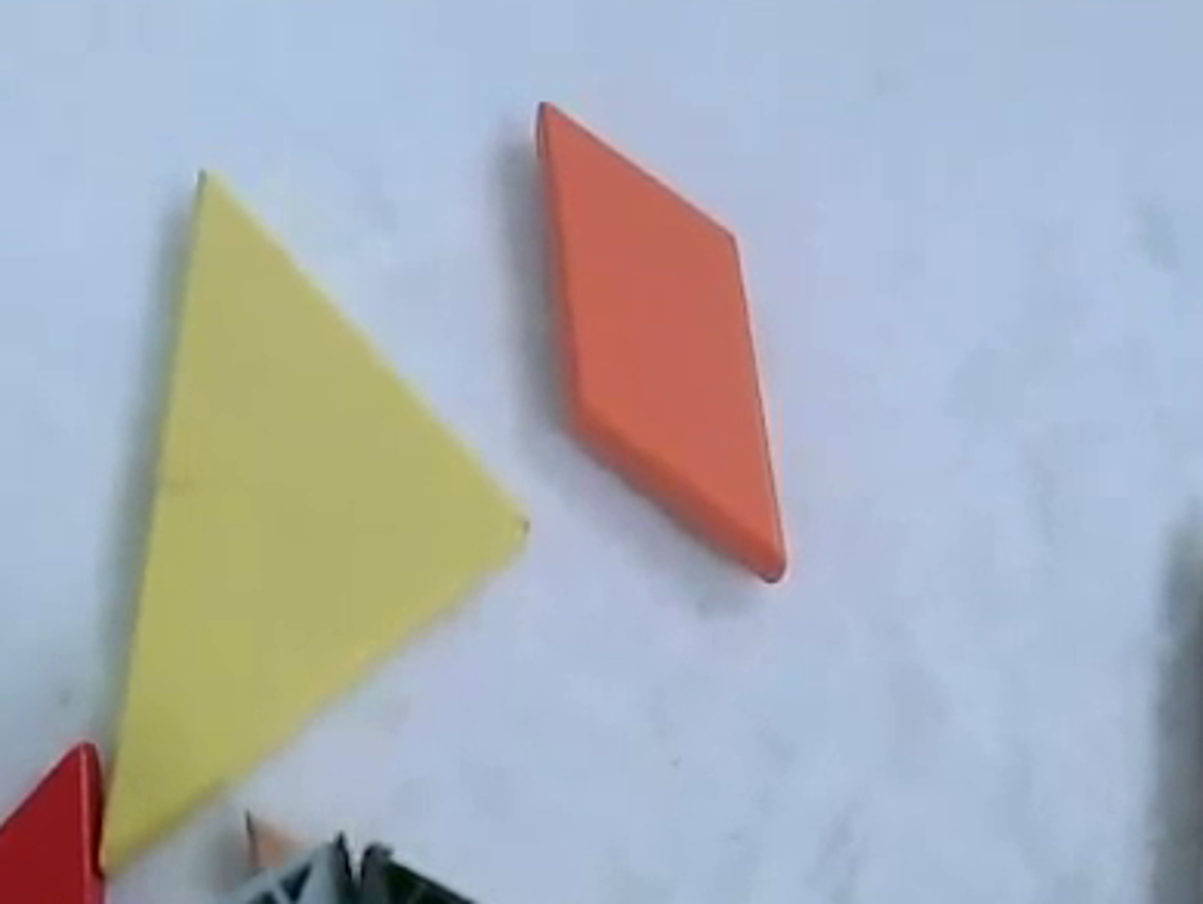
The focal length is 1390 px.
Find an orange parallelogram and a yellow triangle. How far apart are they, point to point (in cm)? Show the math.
Orange parallelogram: pixel (655, 337), depth ≈ 17.8 cm
Yellow triangle: pixel (276, 519), depth ≈ 16.8 cm
Offset across the image ≈ 5.3 cm
Depth offset = 17.8 - 16.8 = 1.0 cm
Distance = sqrt(offset across the image^2 + depth offset^2) = sqrt(5.3^2 + 1.0^2) = 5.4 cm
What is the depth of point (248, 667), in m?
0.162
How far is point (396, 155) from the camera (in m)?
0.192
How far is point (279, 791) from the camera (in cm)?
16.7
